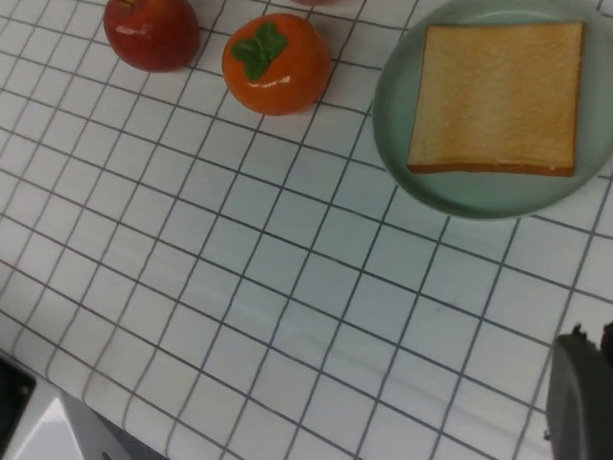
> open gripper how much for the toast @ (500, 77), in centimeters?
10.9 cm
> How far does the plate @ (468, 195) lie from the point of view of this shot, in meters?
0.432 m
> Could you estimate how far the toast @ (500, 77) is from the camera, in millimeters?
415 mm
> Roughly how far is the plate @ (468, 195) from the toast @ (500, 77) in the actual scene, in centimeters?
8.5 cm
